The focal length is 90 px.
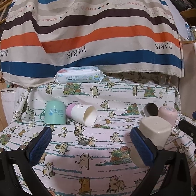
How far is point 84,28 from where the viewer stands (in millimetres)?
382

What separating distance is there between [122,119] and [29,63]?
0.470 m

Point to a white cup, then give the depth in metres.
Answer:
(150, 109), 0.420 metres

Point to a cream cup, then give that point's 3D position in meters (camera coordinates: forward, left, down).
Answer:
[153,136], at (0.130, -0.099, 0.066)

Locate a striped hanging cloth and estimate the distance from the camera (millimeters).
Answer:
(90, 38), 393 millimeters

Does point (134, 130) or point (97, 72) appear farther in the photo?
point (97, 72)

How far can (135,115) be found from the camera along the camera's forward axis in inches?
16.84

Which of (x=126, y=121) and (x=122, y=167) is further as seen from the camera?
(x=126, y=121)

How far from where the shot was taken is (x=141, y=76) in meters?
0.578

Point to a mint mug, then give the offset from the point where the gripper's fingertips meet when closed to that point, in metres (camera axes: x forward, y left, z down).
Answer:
[55, 112], offset (0.177, 0.141, 0.013)

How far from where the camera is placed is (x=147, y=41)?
34.5 cm

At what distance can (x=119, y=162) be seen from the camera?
17.1 centimetres

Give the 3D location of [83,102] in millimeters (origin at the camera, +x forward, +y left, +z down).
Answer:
(398, 63, 19)

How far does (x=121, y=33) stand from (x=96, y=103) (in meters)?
0.371

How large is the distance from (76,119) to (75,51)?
0.337 metres

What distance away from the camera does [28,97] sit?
318mm

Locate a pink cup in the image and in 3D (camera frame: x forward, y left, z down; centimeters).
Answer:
(167, 114), at (23.9, -23.0, 5.2)

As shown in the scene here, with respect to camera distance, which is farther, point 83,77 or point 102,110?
point 102,110

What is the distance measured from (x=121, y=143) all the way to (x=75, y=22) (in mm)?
530

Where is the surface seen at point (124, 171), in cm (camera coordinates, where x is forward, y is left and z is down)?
(14.3, -6.0, 15.4)

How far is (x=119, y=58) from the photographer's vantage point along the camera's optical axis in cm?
42.1

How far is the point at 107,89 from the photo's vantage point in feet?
1.305
